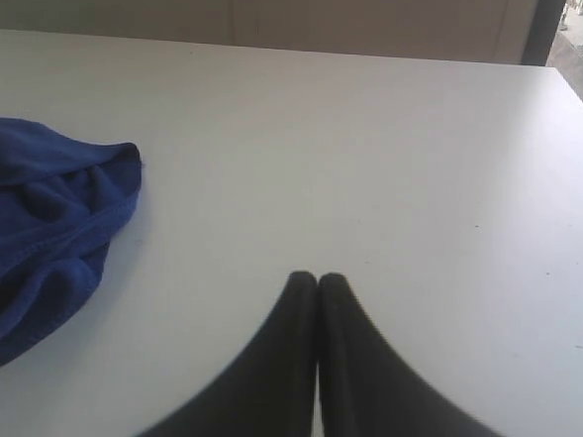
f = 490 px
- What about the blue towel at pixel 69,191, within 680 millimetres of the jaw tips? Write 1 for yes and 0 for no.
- 1
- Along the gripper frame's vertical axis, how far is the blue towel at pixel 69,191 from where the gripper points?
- down: 74 millimetres
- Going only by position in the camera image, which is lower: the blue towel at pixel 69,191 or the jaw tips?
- the jaw tips
